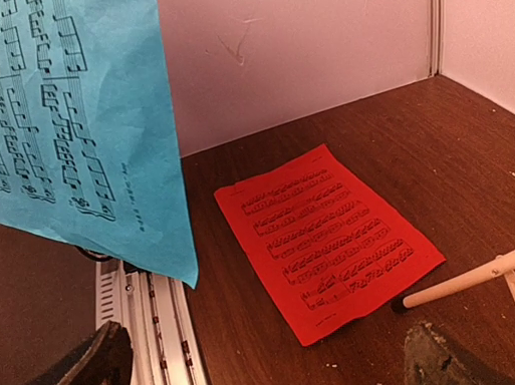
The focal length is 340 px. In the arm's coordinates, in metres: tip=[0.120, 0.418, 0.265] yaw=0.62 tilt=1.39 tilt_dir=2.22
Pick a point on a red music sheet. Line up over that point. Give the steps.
Red music sheet: pixel (326, 240)
Going straight down, the gripper lands: below the image
Offset right in the image: about 0.042 m
Offset up in the image: about 0.257 m
Image right, in the arm's axes = (cos(yaw), sin(yaw)) = (cos(0.62), sin(0.62)) = (0.814, 0.581)
Image up, in the arm's axes = (-sin(yaw), cos(yaw)) = (-0.581, 0.814)
Move = offset right * image right + offset up * image up = 0.042 * (0.814, 0.581) + 0.257 * (-0.581, 0.814) = (-0.115, 0.234) m
Goal = tip + move = (0.120, 0.418) + (-0.115, 0.234) = (0.005, 0.652) m
Length of the move = sqrt((-0.115)^2 + 0.234^2) = 0.261 m
Lined up before the move (within 0.02 m)? 0.261 >= 0.02, so no
